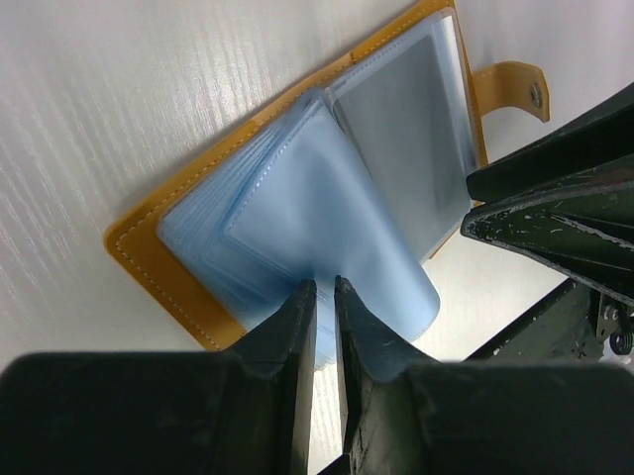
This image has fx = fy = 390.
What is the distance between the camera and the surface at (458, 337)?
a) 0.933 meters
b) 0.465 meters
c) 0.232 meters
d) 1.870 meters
c
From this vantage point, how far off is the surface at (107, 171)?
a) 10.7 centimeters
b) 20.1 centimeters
a
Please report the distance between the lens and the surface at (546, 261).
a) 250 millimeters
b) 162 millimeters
b
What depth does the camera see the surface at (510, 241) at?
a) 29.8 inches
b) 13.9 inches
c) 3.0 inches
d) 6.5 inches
d
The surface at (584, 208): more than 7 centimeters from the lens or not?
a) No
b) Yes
b
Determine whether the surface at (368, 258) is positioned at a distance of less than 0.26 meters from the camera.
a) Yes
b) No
a
